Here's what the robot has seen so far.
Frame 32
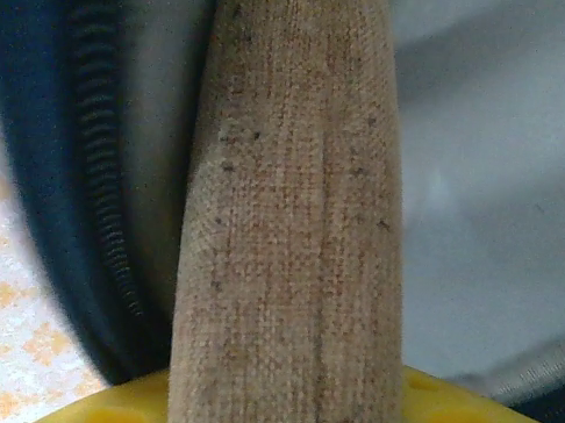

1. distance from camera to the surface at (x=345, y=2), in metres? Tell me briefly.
0.063 metres or so.
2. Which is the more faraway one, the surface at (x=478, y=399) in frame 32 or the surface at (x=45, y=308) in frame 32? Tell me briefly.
the surface at (x=45, y=308) in frame 32
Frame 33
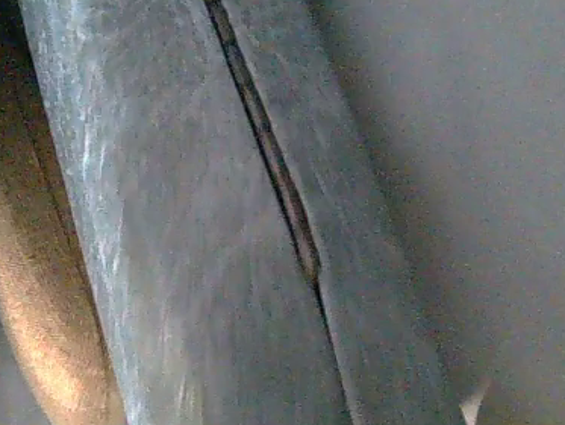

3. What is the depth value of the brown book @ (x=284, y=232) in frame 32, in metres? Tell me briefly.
0.056 metres or so.
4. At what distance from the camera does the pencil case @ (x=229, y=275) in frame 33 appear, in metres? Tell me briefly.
Roughly 0.072 metres from the viewpoint.
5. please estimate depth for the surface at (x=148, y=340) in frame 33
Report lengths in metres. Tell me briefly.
Close to 0.069 metres.
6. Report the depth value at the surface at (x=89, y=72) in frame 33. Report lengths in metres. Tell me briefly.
Estimated at 0.081 metres.
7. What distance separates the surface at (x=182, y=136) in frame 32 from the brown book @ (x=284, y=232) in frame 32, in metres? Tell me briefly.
0.020 metres
